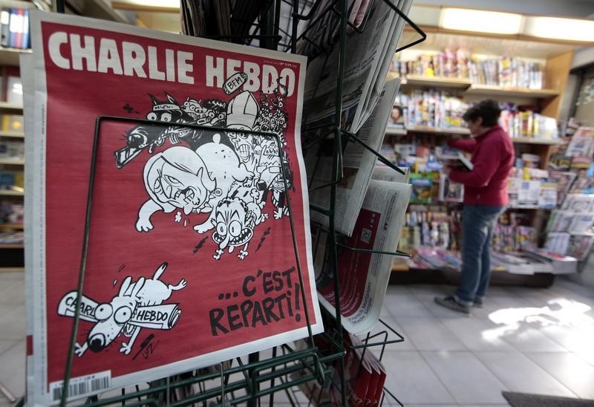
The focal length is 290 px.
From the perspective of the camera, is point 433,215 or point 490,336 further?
point 433,215

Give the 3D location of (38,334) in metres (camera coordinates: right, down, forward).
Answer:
(-0.25, 0.13, 0.28)

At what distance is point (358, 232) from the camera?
517 mm

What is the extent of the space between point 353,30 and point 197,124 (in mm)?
311

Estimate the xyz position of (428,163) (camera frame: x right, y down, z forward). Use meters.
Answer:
(1.04, -0.31, 2.27)

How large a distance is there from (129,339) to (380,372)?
38cm

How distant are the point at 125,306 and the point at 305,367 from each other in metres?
0.22

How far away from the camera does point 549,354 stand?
1.47 m

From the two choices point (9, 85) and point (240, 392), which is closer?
point (240, 392)

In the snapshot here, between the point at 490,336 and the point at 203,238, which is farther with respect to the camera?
the point at 490,336

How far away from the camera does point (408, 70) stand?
2.20 metres

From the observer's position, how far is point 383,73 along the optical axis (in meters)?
0.40

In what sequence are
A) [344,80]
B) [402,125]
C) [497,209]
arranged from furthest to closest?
[402,125], [497,209], [344,80]

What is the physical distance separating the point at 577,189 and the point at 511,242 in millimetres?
638

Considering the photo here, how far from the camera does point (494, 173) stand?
5.55 feet

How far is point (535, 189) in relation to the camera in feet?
7.42

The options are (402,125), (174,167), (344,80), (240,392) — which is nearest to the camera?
(174,167)

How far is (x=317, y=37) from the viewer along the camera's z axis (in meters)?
0.54

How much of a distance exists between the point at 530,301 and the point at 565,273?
0.61m

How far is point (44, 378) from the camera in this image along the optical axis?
28cm

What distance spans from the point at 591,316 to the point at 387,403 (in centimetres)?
178

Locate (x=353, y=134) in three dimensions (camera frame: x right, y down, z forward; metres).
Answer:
(0.08, -0.10, 0.41)

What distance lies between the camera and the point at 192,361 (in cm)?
34
